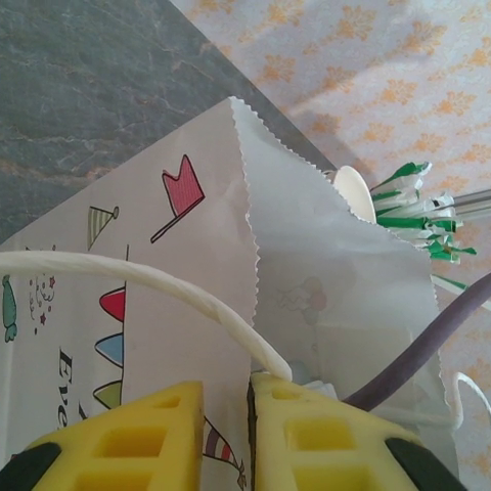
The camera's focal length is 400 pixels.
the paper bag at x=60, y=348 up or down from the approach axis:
Down.
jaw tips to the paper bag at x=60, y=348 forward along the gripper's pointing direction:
5.5 cm.
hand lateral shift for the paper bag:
6.7 cm to the left.
